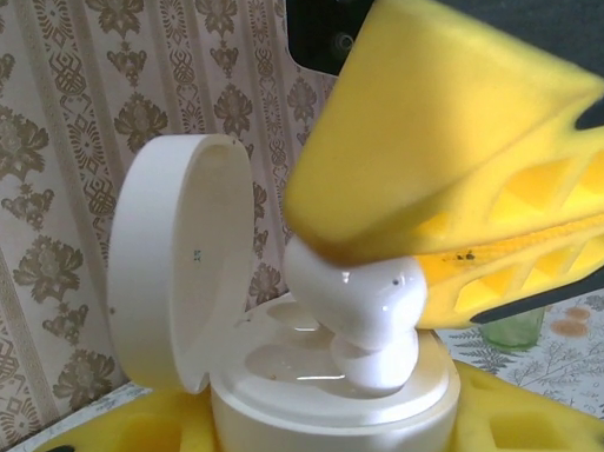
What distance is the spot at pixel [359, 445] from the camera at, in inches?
That's 2.2 in.
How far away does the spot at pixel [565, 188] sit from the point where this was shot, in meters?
Depth: 0.058 m.
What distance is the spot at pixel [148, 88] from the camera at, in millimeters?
I'd say 568 mm.
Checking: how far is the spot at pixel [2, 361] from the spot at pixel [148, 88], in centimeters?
Roughly 33.9 cm.
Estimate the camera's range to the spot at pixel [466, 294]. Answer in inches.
Maybe 2.9 in.
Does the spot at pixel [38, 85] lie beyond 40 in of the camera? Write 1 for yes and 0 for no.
0
